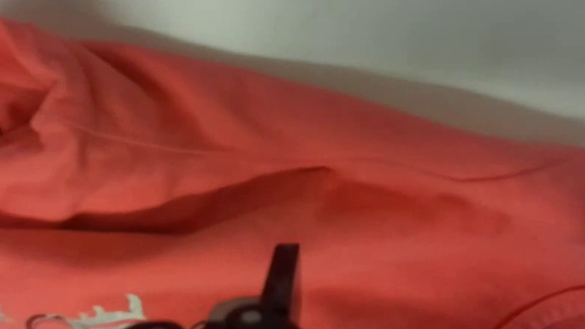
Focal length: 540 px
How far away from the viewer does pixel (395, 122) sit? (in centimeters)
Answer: 17.2 cm
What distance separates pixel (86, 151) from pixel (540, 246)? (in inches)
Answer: 6.0 in
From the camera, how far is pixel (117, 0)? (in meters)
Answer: 0.176 m
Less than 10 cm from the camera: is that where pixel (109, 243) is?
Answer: nope
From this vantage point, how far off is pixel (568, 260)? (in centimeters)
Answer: 19.0 cm
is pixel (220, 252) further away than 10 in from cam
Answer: nope
